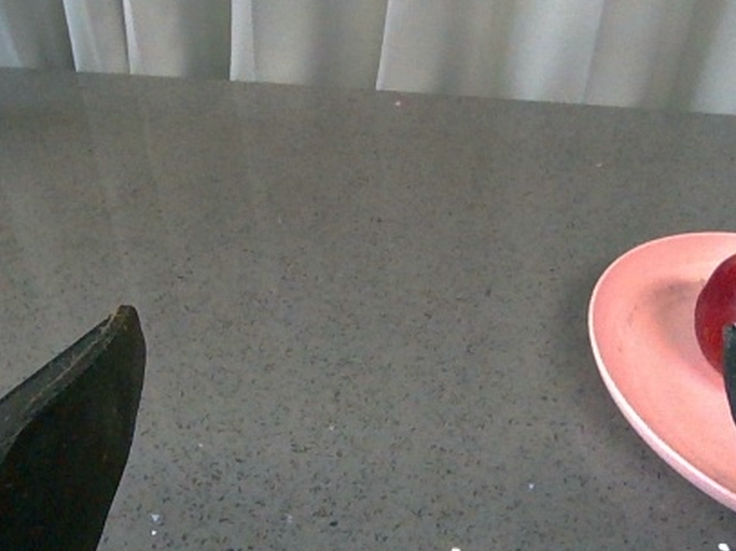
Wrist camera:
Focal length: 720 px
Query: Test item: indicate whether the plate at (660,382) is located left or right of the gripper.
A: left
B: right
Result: B: right
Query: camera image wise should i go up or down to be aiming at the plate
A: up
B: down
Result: B: down
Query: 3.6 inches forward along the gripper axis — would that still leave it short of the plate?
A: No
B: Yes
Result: B: Yes
